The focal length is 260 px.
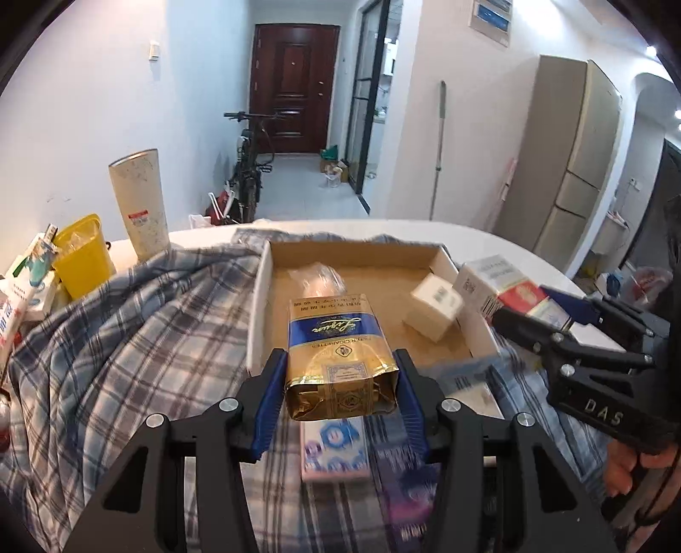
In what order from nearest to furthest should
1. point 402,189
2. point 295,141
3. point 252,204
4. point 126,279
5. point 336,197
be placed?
point 126,279
point 402,189
point 252,204
point 336,197
point 295,141

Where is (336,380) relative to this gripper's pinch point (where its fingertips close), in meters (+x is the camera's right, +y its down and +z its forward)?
(-0.001, 0.001, -0.036)

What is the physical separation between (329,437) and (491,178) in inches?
75.44

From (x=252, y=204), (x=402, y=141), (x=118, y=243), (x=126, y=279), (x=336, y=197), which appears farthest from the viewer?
(x=336, y=197)

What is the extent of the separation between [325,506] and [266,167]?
2.294 metres

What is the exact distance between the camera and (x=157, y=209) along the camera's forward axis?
0.310 meters

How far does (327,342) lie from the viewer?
11.7 cm

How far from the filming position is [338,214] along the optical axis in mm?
2191

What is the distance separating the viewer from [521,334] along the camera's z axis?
0.119 metres

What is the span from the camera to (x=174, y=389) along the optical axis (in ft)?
0.653

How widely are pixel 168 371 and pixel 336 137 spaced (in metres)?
3.606

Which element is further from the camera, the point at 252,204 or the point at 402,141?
the point at 252,204

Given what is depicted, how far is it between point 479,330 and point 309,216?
1.998 m

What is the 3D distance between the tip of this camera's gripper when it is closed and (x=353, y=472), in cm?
9.8

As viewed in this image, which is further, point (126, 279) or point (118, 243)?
point (118, 243)

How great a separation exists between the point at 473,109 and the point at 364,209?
4.417ft

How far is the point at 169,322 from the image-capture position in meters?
0.242

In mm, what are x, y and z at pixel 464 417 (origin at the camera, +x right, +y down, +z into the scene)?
(37, 39, 65)

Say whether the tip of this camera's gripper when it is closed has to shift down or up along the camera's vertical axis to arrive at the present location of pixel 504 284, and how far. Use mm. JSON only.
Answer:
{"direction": "up", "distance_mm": 36}

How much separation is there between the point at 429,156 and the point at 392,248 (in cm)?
132.5

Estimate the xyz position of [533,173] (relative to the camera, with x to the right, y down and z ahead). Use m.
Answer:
(1.312, -0.775, 1.293)

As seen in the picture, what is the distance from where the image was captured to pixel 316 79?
2915 mm

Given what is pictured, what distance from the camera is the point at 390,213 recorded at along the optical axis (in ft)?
5.178

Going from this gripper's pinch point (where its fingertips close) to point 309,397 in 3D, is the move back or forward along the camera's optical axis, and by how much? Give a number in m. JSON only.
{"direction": "back", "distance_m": 0.035}

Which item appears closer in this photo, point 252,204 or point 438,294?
point 438,294

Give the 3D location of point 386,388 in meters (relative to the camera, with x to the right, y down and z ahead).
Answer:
(0.019, 0.040, 0.098)

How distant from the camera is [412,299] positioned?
10.65 inches
